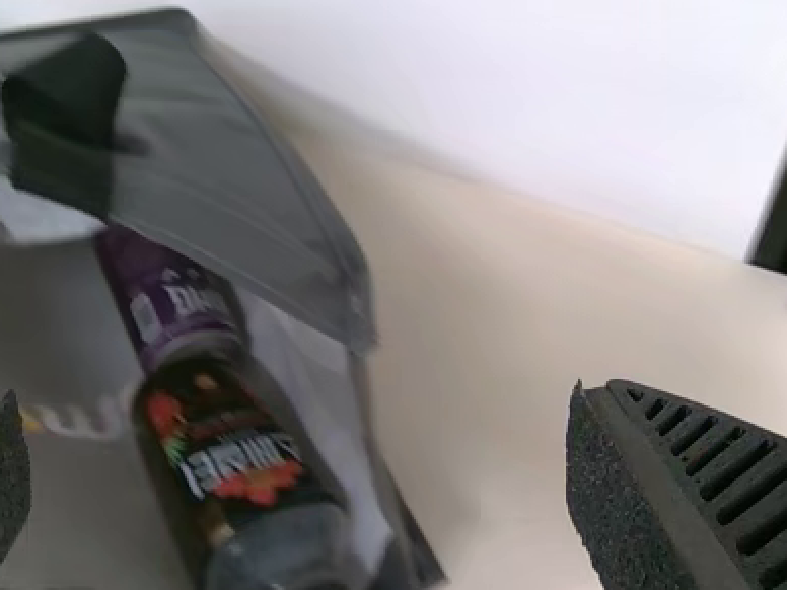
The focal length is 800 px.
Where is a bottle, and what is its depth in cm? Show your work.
Position in the image: (258, 528)
Endpoints: (181, 547), (326, 489)
Size in pixels = sqrt((326 - 181)^2 + (547 - 489)^2) = 156 px
Physical size ≈ 6.6 cm
Depth = focal length * physical size / size in pixels = 800 * 6.6 / 156 = 33.8 cm
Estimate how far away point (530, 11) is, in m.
0.391
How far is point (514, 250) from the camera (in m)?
0.480
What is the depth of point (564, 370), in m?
0.430
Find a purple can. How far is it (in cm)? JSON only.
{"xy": [177, 311], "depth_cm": 41.5}
